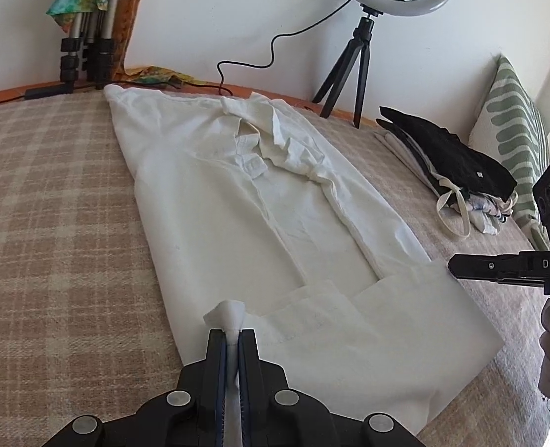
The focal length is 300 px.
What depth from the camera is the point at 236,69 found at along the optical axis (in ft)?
1.551

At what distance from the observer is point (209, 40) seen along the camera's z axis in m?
0.417

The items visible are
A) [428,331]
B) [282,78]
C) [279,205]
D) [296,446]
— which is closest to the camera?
[296,446]

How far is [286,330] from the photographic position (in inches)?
5.84

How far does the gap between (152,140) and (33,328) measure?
0.602 feet

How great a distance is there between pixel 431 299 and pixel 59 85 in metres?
0.480

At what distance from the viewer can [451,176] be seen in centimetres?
39.3

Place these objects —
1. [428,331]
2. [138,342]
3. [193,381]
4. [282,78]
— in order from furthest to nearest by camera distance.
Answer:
[282,78] > [428,331] > [138,342] > [193,381]

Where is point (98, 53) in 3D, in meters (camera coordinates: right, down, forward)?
(-0.219, -0.237, 0.307)

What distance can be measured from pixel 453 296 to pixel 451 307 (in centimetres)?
1.5

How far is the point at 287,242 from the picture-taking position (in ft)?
0.665

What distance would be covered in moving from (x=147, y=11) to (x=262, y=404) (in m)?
0.488

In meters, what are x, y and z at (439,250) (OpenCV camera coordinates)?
(0.182, 0.024, 0.298)

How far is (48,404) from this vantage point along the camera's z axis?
85 mm

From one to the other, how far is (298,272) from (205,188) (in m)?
0.090

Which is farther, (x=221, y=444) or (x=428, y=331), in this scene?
(x=428, y=331)

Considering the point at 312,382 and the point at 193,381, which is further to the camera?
the point at 312,382

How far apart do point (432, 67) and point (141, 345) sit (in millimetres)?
812

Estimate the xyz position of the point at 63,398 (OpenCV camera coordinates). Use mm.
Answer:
(-89, 74, 90)

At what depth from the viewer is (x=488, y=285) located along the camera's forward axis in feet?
0.966

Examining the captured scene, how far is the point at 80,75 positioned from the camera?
1.097 feet

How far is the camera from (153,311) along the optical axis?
0.141 m

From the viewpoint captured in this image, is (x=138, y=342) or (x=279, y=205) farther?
(x=279, y=205)
